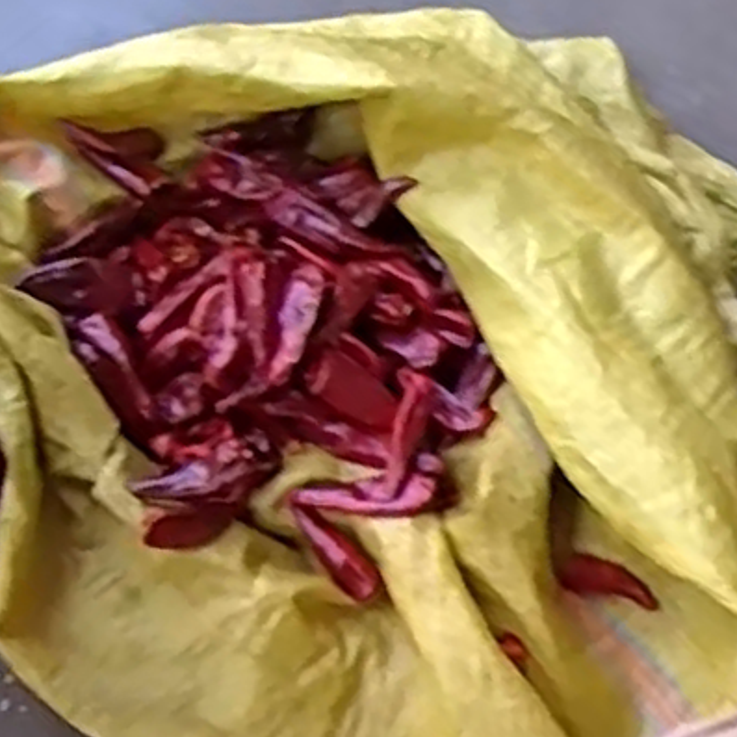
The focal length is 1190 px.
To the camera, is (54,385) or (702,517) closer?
(702,517)

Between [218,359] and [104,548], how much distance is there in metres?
0.166

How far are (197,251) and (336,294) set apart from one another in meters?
0.146

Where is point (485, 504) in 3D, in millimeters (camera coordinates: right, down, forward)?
(76, 86, 787)

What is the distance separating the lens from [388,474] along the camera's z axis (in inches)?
32.76

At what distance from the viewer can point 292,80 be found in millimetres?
852

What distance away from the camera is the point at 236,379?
86.0cm

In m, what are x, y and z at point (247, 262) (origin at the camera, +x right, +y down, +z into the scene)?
(-0.090, -0.079, 0.883)

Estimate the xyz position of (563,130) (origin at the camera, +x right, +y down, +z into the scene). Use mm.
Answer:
(134, -163, 802)

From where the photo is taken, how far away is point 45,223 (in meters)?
0.950

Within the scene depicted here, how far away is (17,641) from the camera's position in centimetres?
85.9

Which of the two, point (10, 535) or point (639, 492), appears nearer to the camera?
point (639, 492)

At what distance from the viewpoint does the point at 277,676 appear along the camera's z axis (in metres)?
0.829

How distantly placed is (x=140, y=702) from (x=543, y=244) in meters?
0.413

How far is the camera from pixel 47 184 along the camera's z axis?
0.959 meters

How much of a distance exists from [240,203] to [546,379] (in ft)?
1.017

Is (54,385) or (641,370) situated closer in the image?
(641,370)

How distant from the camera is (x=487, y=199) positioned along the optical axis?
33.31 inches

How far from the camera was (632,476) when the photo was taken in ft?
2.468

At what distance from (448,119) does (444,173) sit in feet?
0.173

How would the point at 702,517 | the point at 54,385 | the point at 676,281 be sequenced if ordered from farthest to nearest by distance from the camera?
the point at 54,385 > the point at 676,281 > the point at 702,517

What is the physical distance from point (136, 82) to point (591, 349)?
41.5cm

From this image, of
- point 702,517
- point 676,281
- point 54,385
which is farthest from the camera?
point 54,385
